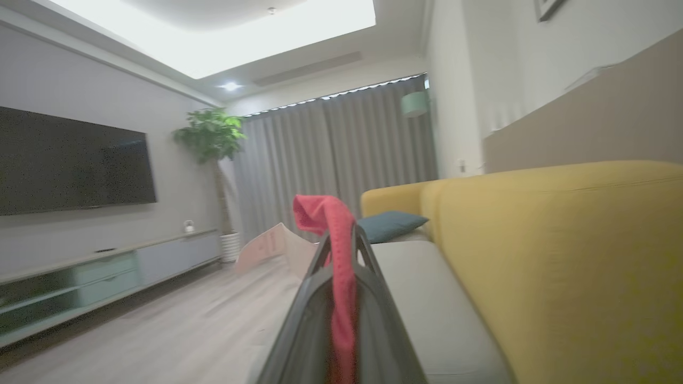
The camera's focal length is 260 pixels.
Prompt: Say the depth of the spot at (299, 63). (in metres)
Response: That's 3.286 metres.

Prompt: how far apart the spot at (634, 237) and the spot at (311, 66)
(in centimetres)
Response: Close to 375.3 centimetres.

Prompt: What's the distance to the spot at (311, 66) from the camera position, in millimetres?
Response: 3439 millimetres or so.

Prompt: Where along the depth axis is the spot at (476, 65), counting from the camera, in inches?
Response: Somewhere near 60.5 inches.

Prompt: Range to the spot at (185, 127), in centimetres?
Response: 313.8 centimetres.

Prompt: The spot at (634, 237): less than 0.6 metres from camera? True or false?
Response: True.

